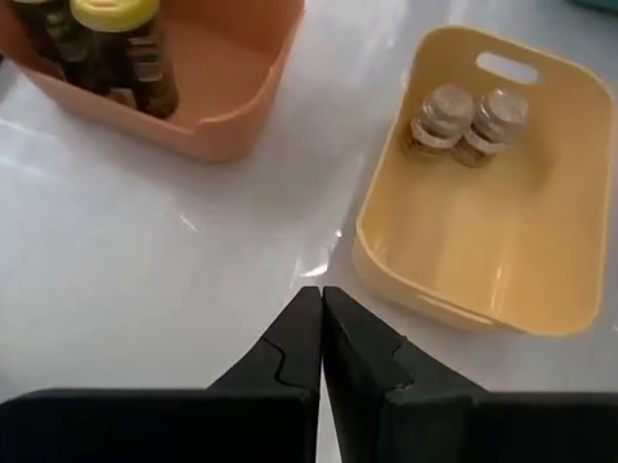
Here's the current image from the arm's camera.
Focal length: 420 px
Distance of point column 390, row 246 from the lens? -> Depth: 32.4 centimetres.
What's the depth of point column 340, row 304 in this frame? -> 9.3 centimetres from the camera.
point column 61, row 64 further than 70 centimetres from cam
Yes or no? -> No
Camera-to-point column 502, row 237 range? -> That's 34.0 centimetres.
